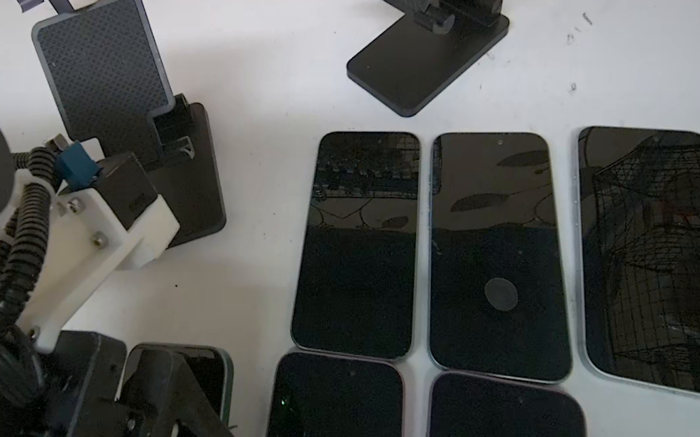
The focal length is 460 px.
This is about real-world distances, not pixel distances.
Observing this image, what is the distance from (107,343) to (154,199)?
0.270 ft

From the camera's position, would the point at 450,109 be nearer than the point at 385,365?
No

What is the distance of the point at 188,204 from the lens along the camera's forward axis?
1.036 feet

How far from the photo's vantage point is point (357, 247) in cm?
29.2

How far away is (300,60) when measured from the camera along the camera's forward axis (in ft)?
1.256

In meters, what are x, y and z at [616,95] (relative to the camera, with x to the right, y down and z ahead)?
(0.177, -0.079, 0.340)

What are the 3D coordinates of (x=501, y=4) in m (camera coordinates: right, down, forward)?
(0.111, -0.152, 0.364)

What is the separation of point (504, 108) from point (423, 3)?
0.301ft

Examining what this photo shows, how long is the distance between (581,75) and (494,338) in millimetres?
197

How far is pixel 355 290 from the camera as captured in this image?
28.0 cm

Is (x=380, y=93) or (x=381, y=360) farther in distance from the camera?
(x=380, y=93)

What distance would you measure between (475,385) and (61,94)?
0.916 feet

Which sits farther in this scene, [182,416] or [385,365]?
[385,365]

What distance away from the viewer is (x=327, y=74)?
372mm

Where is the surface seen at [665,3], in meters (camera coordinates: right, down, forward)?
(0.230, -0.151, 0.375)

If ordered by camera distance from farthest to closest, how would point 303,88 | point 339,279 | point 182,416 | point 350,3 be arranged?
point 350,3, point 303,88, point 339,279, point 182,416

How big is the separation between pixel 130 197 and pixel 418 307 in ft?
0.555

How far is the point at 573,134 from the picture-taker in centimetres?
32.7

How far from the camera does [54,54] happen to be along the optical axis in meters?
0.245

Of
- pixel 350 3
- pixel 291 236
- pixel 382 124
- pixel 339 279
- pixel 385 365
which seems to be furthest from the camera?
pixel 350 3

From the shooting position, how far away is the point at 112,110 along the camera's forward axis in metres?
0.257

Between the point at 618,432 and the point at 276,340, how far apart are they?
0.177 m

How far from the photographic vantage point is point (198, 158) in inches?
13.16
